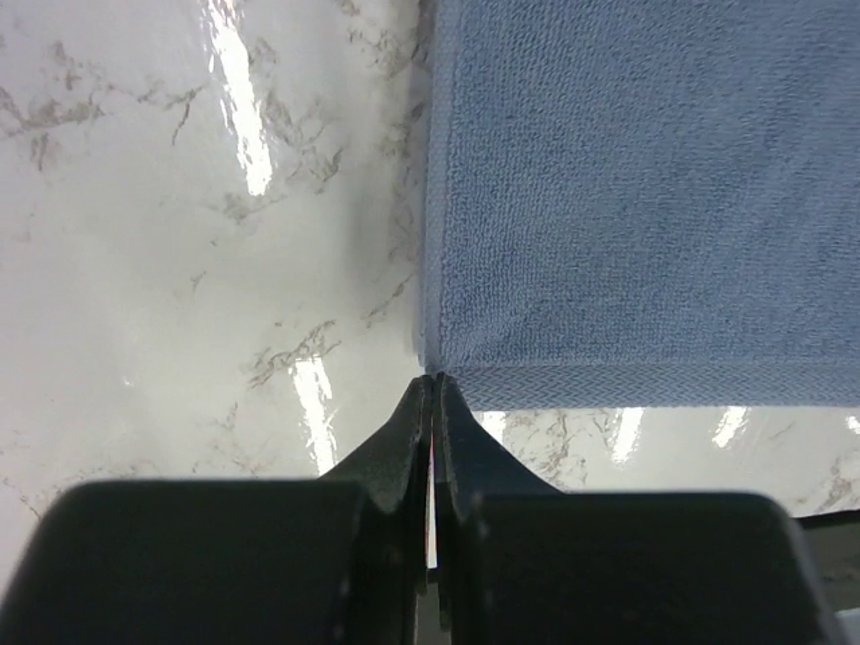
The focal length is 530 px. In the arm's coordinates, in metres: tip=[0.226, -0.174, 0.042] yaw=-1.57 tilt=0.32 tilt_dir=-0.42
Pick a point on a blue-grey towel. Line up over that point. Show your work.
Blue-grey towel: at (642, 222)
Going straight down, the gripper lands at: (417, 319)
Error right in the image ≈ 0.065 m
Error up in the image ≈ 0.039 m
Image right, in the arm's axes = (cos(yaw), sin(yaw)) = (cos(-1.57), sin(-1.57)) = (0.001, -1.000)
Image up, in the arm's axes = (-sin(yaw), cos(yaw)) = (1.000, 0.001)
Move = error right × image right + error up × image up = 0.065 × (0.001, -1.000) + 0.039 × (1.000, 0.001) = (0.039, -0.065) m
Target = tip + move = (0.226, -0.174) + (0.039, -0.065) = (0.265, -0.239) m
Length of the move = √(0.039² + (-0.065)²) = 0.076 m
Lined up already (within 0.02 m)? 0.076 ≥ 0.02, so no
